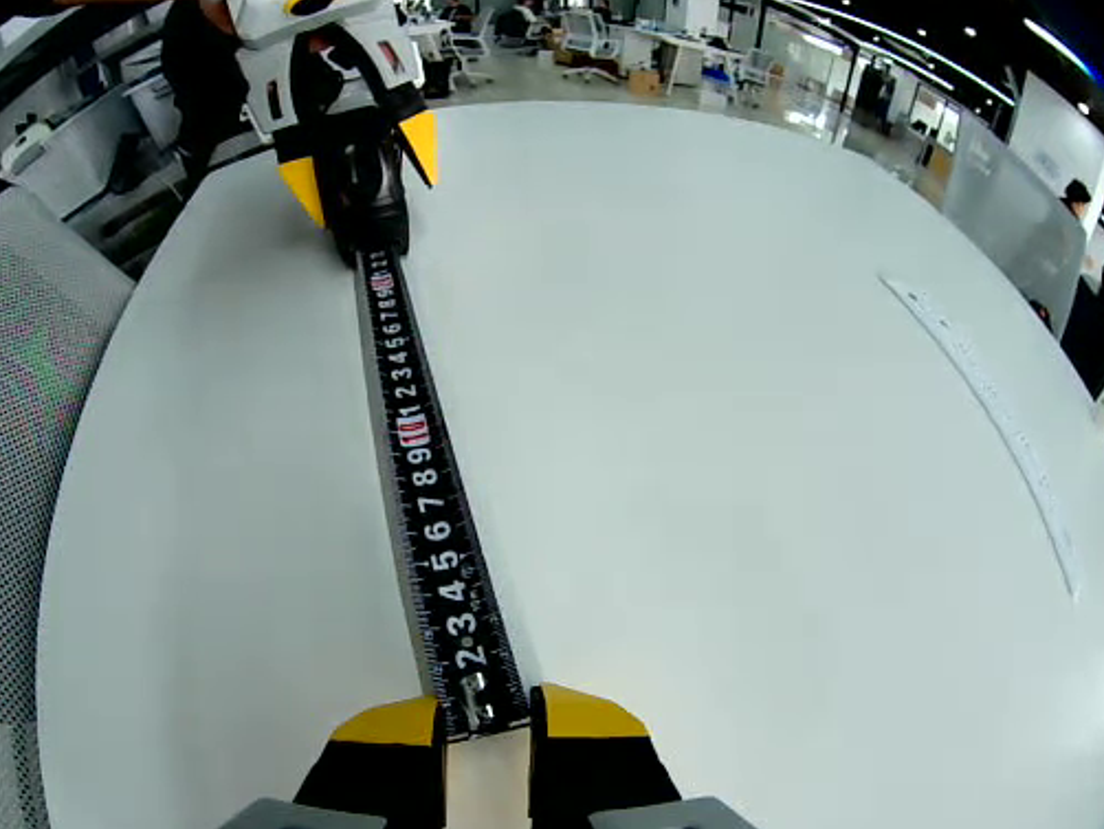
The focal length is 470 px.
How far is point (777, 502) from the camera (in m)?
0.152
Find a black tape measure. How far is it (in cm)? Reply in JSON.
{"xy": [465, 645], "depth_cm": 11.7}
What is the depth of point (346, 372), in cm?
19.6
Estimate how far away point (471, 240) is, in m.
0.247
